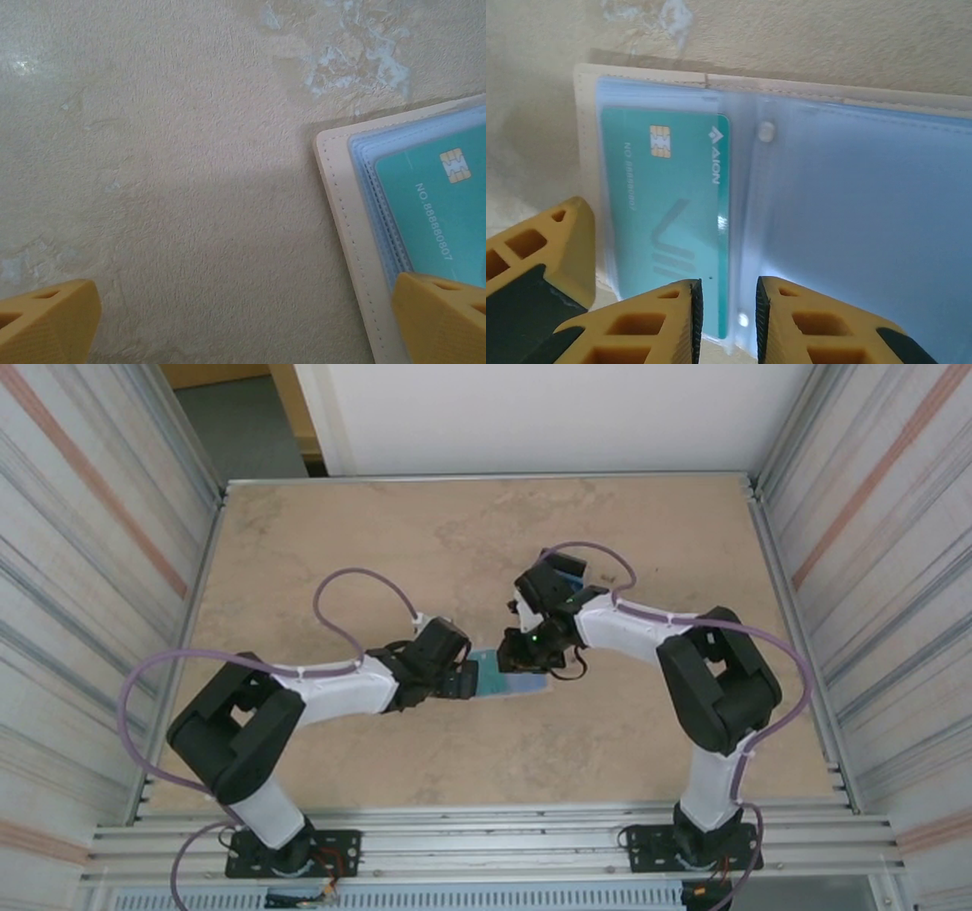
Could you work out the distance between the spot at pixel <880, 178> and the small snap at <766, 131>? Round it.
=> Around 0.04 m.
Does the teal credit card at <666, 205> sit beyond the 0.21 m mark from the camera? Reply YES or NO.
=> NO.
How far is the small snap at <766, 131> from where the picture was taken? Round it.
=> Around 0.10 m.
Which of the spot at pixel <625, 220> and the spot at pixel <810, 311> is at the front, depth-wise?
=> The spot at pixel <810, 311>.
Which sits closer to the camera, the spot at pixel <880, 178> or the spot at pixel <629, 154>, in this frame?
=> The spot at pixel <880, 178>.
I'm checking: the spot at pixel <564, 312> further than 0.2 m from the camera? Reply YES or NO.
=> NO.
